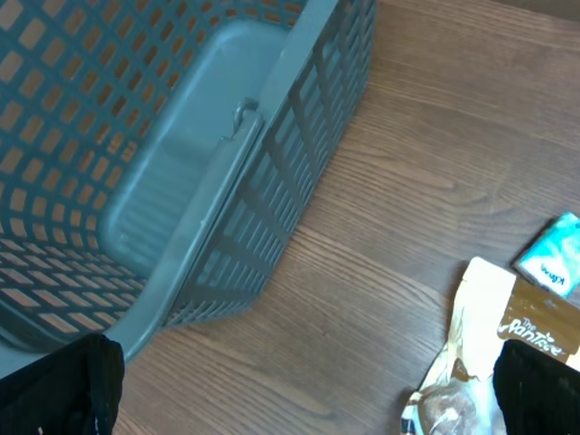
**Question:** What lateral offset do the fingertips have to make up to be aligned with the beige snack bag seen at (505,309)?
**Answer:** Right 18.5cm

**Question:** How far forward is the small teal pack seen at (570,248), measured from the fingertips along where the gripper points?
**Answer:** 25.6cm

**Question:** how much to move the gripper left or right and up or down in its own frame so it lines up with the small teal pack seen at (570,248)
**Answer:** Right 25.8cm and down 12.0cm

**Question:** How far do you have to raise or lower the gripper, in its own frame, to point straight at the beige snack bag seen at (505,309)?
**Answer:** Down 16.1cm

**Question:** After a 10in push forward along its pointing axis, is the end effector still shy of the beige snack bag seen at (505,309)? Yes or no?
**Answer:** No

